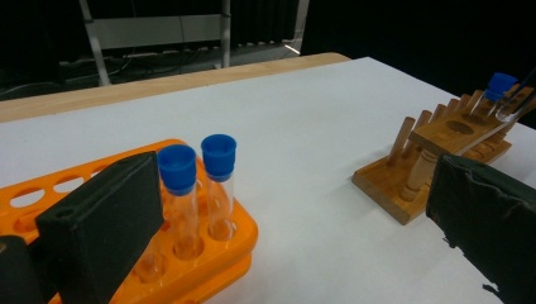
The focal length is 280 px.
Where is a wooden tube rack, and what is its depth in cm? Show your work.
Pixel: (393, 180)
Edges: (369, 197), (476, 119)
Apparent size = sqrt((476 - 369)^2 + (197 - 119)^2) = 132 px
True size ≈ 11.8 cm
Distance = focal length * true size / apparent size = 280 * 11.8 / 132 = 25.0 cm
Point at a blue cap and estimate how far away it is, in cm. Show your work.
Pixel: (176, 156)
Edges: (176, 145), (176, 194)
Apparent size = 194 - 145 = 49 px
True size ≈ 2.2 cm
Distance = focal length * true size / apparent size = 280 * 2.2 / 49 = 12.6 cm
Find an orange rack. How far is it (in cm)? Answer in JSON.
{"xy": [194, 279], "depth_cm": 15.0}
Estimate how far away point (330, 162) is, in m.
0.31
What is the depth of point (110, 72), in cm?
176.5
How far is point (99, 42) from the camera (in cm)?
144.4
